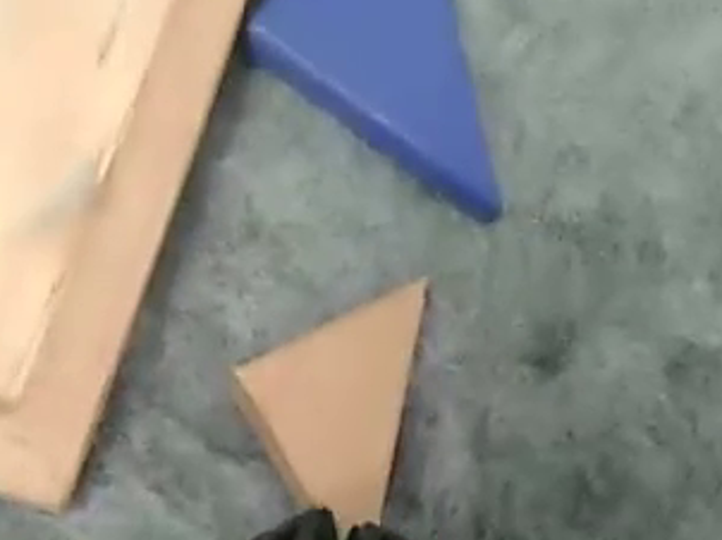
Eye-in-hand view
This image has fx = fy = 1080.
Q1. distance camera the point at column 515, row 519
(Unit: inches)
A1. approximately 6.4 inches

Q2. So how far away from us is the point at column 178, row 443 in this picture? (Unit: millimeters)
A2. approximately 153 millimeters

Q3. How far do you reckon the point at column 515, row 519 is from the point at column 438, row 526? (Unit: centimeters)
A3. approximately 1.3 centimeters

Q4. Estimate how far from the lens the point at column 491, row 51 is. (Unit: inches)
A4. approximately 7.3 inches

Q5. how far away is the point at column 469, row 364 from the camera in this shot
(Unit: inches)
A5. approximately 6.6 inches

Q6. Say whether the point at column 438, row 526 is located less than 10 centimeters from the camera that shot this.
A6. no

